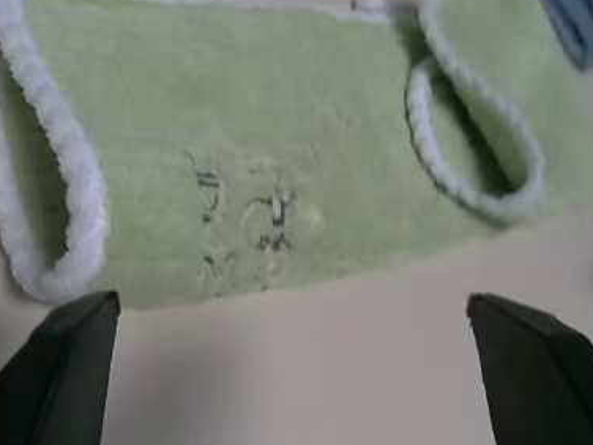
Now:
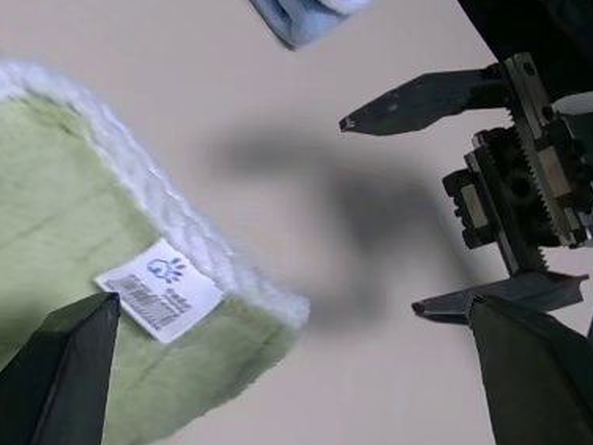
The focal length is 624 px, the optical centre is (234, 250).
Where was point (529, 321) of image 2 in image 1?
on the gripper
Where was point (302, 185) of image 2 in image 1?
out of view
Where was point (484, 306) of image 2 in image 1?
on the gripper
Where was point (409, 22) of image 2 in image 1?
out of view
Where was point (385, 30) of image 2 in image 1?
out of view
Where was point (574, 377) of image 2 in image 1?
on the gripper
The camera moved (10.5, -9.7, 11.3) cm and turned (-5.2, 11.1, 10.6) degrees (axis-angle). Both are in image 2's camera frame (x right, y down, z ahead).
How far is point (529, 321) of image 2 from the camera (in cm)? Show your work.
In image 1: it moves with the camera, so can't triangulate
Estimated depth ~ 10.3 cm
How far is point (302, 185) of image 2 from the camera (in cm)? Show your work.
In image 1: out of view, so can't triangulate
Estimated depth ~ 32.8 cm
